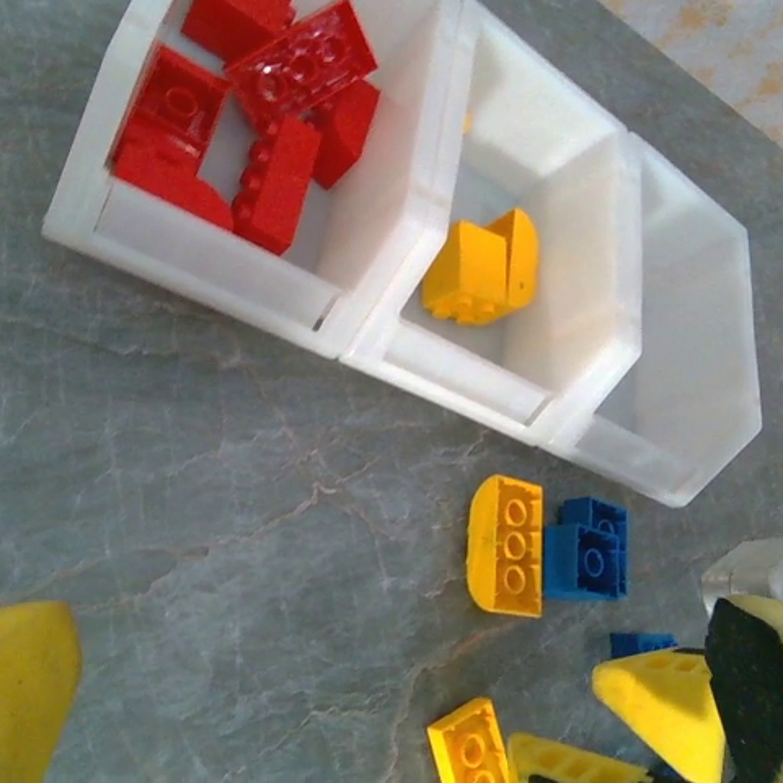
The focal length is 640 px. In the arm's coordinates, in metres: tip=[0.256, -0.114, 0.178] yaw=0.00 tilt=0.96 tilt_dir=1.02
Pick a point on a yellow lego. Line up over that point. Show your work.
Yellow lego: pixel (506, 521)
Spot straight below the gripper: (111, 617)
Gap right in the image ~ 0.173 m
Gap up in the image ~ 0.042 m
Image right, in the arm's axes = (cos(yaw), sin(yaw)) = (cos(0.00), sin(0.00)) = (1.000, 0.000)
Image up, in the arm's axes = (-sin(yaw), cos(yaw)) = (0.000, 1.000)
Move = gap right * image right + gap up * image up = 0.173 * (1.000, 0.000) + 0.042 * (0.000, 1.000) = (0.173, 0.042) m
New position = tip + move = (0.256, -0.114) + (0.173, 0.042) = (0.429, -0.072) m
Length of the move = sqrt(0.173**2 + 0.042**2) = 0.178 m
Lined up already (within 0.02 m)? 0.178 >= 0.02, so no
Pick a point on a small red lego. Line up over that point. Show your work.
Small red lego: pixel (269, 203)
Spot straight below the gripper: (111, 617)
Gap right in the image ~ 0.035 m
Gap up in the image ~ 0.162 m
Image right, in the arm's axes = (cos(yaw), sin(yaw)) = (cos(0.00), sin(0.00)) = (1.000, 0.000)
Image up, in the arm's axes = (-sin(yaw), cos(yaw)) = (0.000, 1.000)
Move = gap right * image right + gap up * image up = 0.035 * (1.000, 0.000) + 0.162 * (0.000, 1.000) = (0.035, 0.162) m
New position = tip + move = (0.256, -0.114) + (0.035, 0.162) = (0.291, 0.048) m
Length of the move = sqrt(0.035**2 + 0.162**2) = 0.166 m
Lined up already (within 0.02 m)? 0.166 >= 0.02, so no
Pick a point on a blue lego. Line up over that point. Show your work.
Blue lego: pixel (586, 547)
Spot straight below the gripper: (111, 617)
Gap right in the image ~ 0.215 m
Gap up in the image ~ 0.030 m
Image right, in the arm's axes = (cos(yaw), sin(yaw)) = (cos(0.00), sin(0.00)) = (1.000, 0.000)
Image up, in the arm's axes = (-sin(yaw), cos(yaw)) = (0.000, 1.000)
Move = gap right * image right + gap up * image up = 0.215 * (1.000, 0.000) + 0.030 * (0.000, 1.000) = (0.215, 0.030) m
New position = tip + move = (0.256, -0.114) + (0.215, 0.030) = (0.471, -0.084) m
Length of the move = sqrt(0.215**2 + 0.030**2) = 0.217 m
Lined up already (within 0.02 m)? 0.217 >= 0.02, so no
